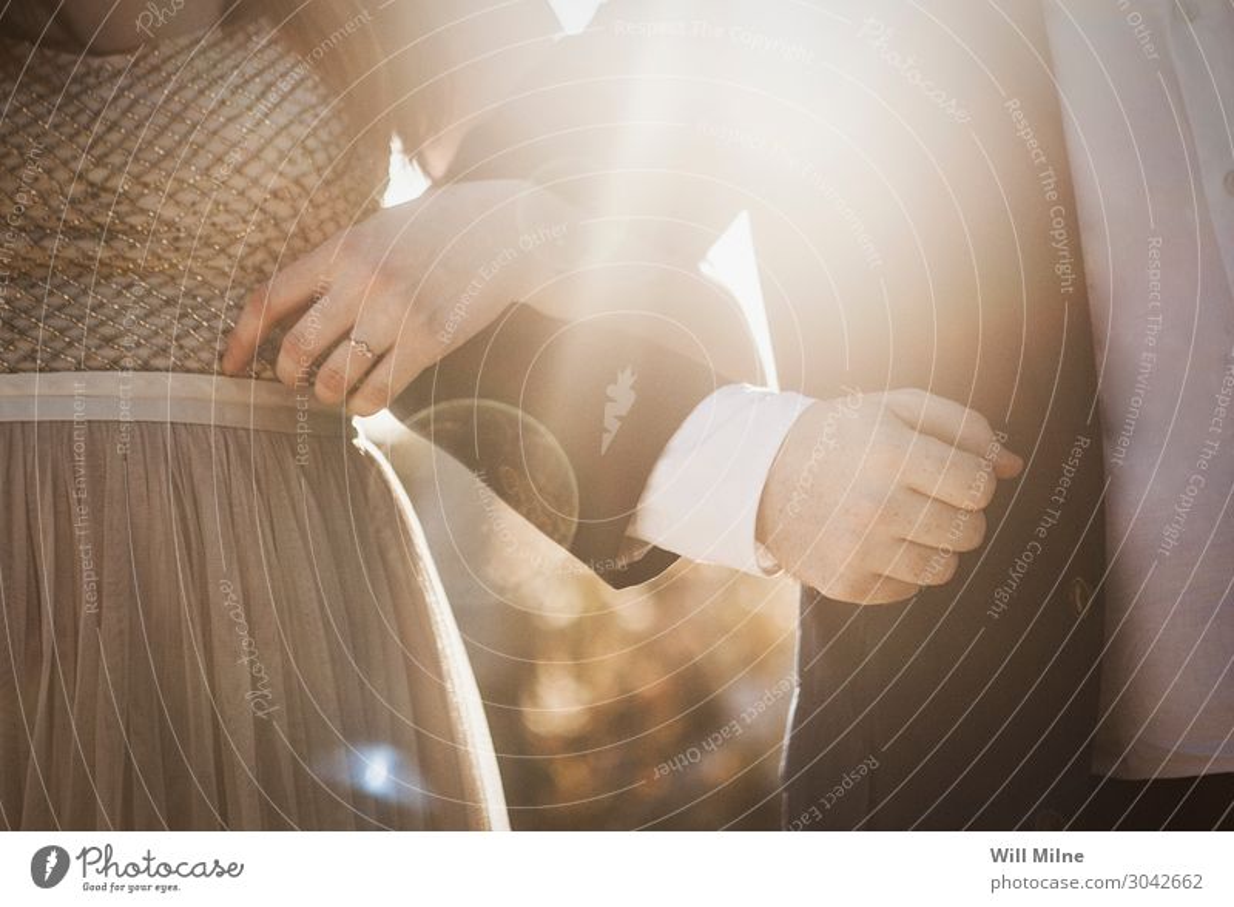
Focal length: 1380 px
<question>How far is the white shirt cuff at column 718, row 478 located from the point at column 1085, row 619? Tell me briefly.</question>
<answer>~0.194 metres</answer>
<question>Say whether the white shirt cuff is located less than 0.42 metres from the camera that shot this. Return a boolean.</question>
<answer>false</answer>
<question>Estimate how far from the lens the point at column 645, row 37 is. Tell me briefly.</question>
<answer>0.737 metres or so.</answer>
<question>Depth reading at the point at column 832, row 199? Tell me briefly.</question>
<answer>I'd estimate 0.733 metres.</answer>
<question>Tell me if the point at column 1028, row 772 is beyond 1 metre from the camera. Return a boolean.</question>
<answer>false</answer>
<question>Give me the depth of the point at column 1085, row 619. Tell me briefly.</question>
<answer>It's 0.680 metres away.</answer>
